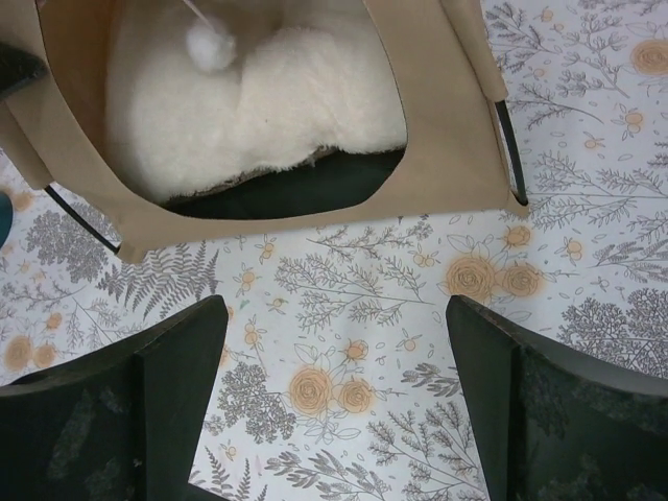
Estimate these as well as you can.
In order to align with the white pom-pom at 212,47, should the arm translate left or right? Going by the photo, left.
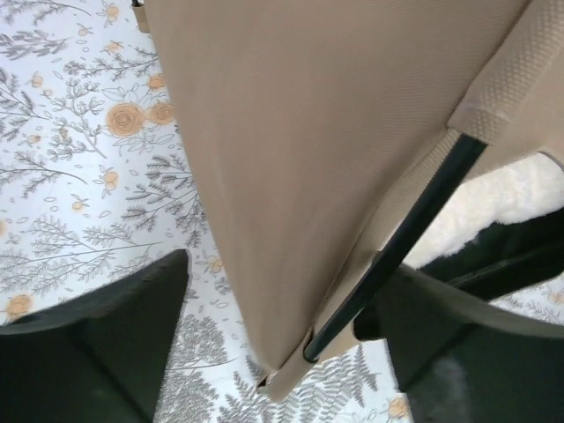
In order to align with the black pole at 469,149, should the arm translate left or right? Going by the photo, right.
